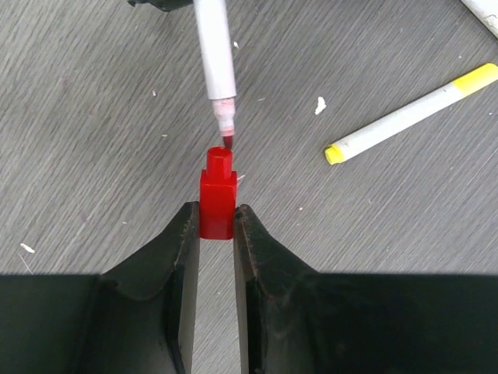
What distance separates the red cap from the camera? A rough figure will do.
~13 cm
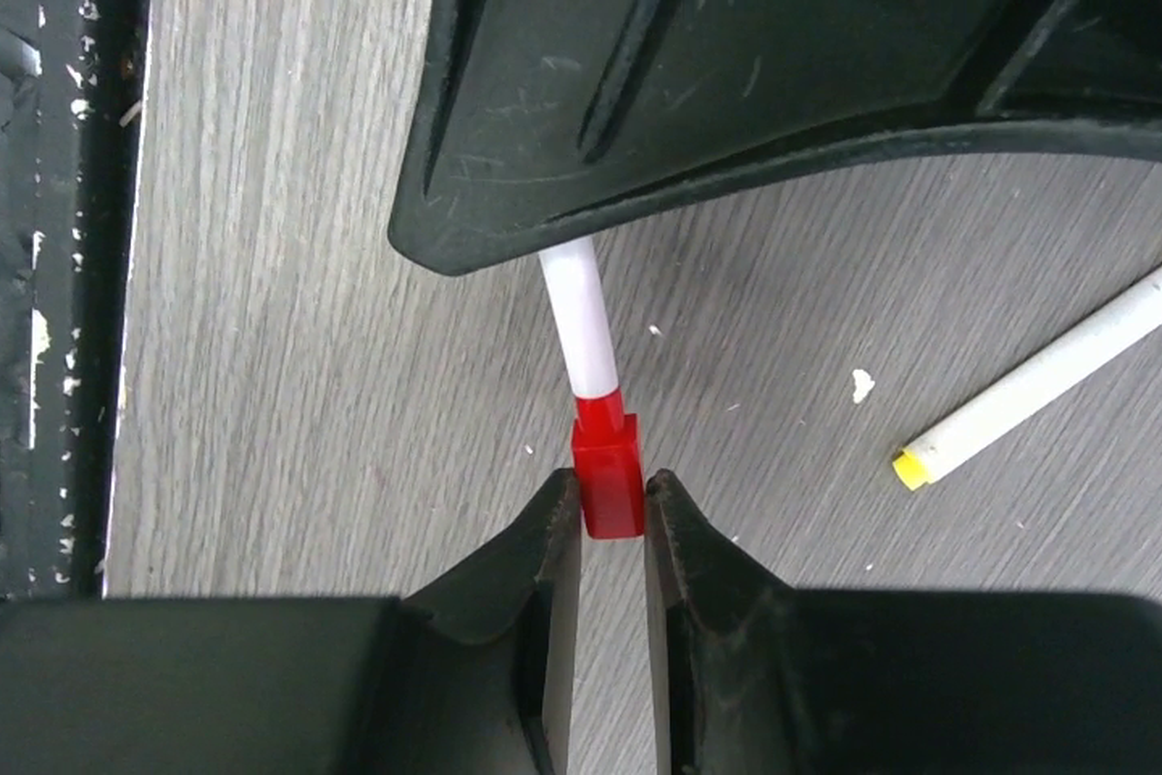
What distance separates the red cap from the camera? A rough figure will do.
~13 cm
